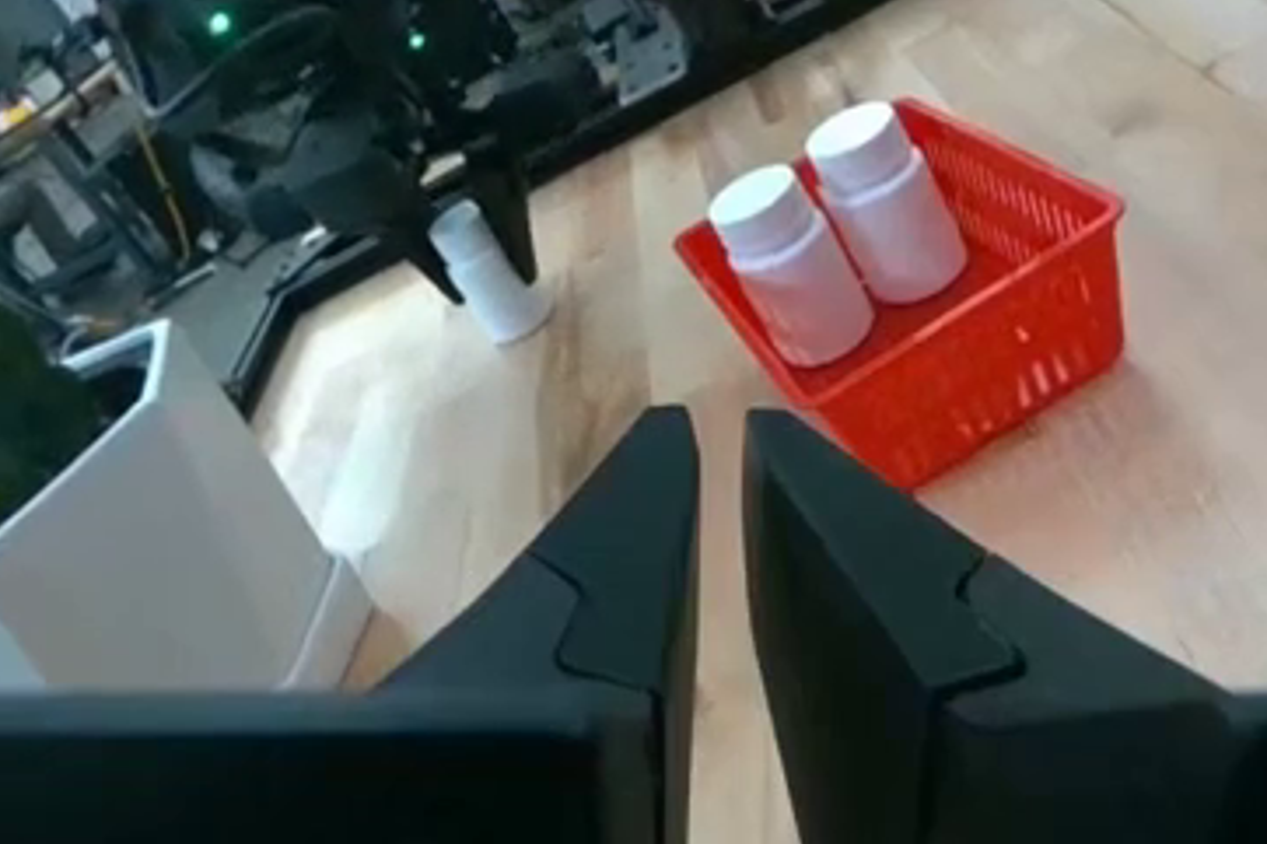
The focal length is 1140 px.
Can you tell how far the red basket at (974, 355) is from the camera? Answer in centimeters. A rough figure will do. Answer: 34 centimeters
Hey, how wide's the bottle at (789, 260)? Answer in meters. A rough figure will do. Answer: 0.04 meters
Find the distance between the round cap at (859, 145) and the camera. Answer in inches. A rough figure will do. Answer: 16 inches
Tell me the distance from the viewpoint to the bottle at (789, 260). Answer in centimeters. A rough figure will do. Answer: 40 centimeters
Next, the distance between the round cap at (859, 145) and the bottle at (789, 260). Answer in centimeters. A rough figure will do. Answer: 5 centimeters
